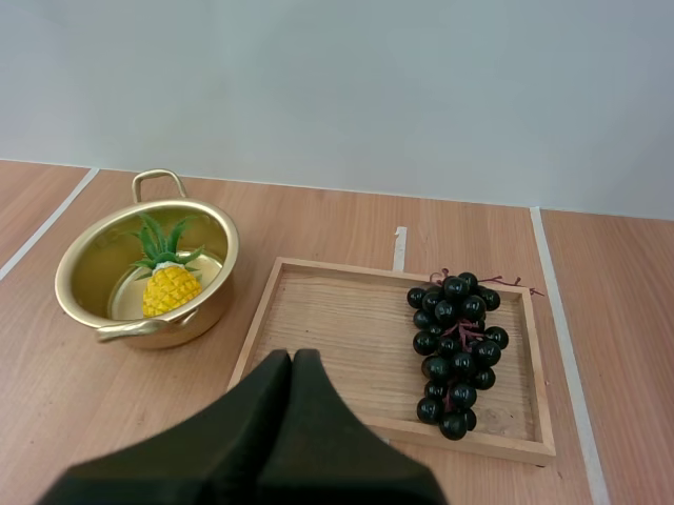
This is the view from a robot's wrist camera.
Q1. Please tell me the depth of the grapes located at (x=456, y=341) as seen from the camera. I need it in cm. No need to be exact. Reply in plain English.
A1. Around 35 cm.

Q2. Which sits closer to the camera, the spot at (x=629, y=296) or the spot at (x=467, y=413), in this frame? Reply in plain English.
A2. The spot at (x=467, y=413), I think.

Q3. Quick one: depth of the tray located at (x=338, y=327), in cm? No need to be exact. Reply in plain English.
A3. It's roughly 40 cm from the lens.

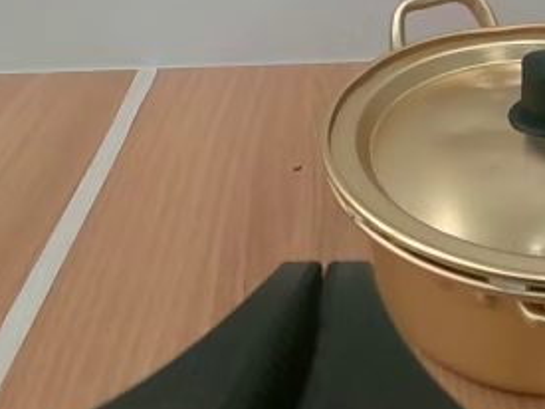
Q4. Please tell me the depth of the spot at (x=215, y=382) as seen from the camera. I need it in cm. No need to be exact. Reply in plain English.
A4. Around 8 cm.

Q5. Which sits closer to the camera, the spot at (x=270, y=44) or the spot at (x=2, y=263), in this frame? Reply in plain English.
A5. The spot at (x=2, y=263), I think.

Q6. Quick one: depth of the spot at (x=2, y=209), in cm? No need to be exact. Reply in plain English.
A6. It's roughly 41 cm from the lens.

